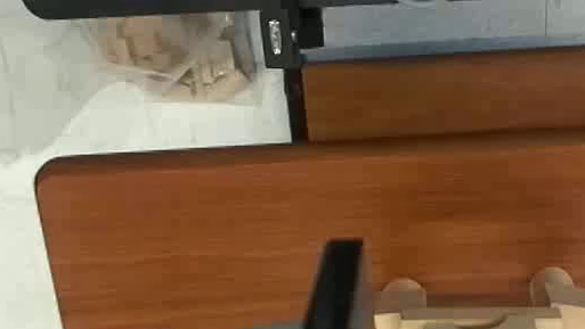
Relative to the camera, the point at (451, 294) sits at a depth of 0.533 m.
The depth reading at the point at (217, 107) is 1.308 m.
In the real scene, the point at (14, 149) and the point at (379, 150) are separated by 0.826 m, point to point.
